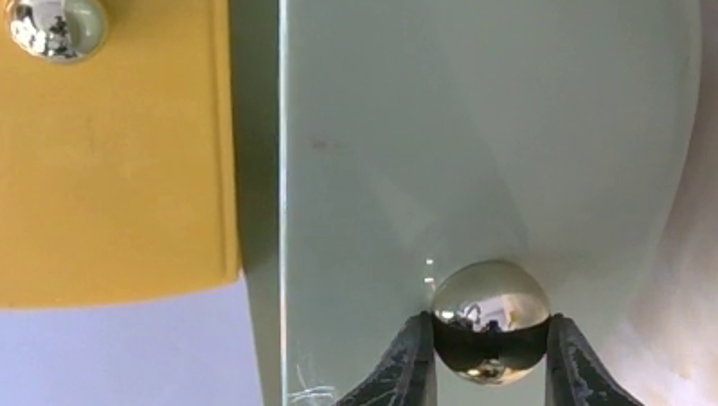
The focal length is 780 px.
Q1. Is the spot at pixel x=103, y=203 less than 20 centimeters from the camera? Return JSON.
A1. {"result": false}

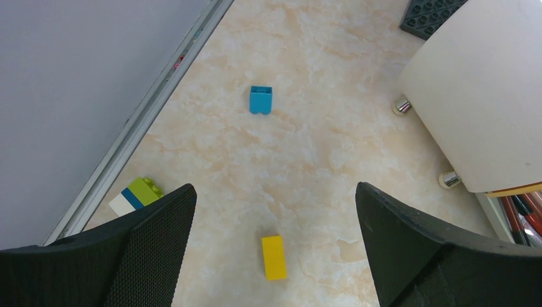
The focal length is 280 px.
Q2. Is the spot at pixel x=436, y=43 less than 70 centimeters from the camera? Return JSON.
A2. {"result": true}

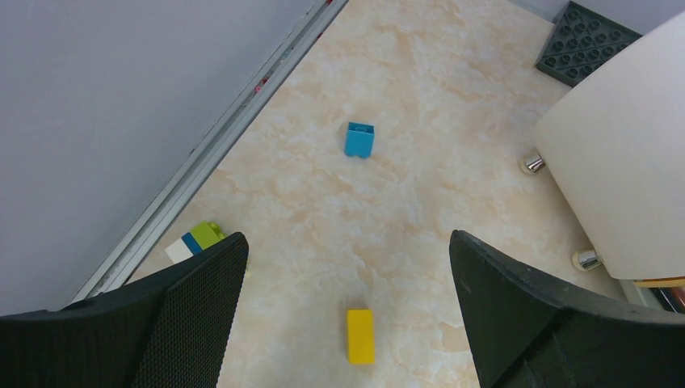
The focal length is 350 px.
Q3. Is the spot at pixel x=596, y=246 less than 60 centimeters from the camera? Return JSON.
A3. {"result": true}

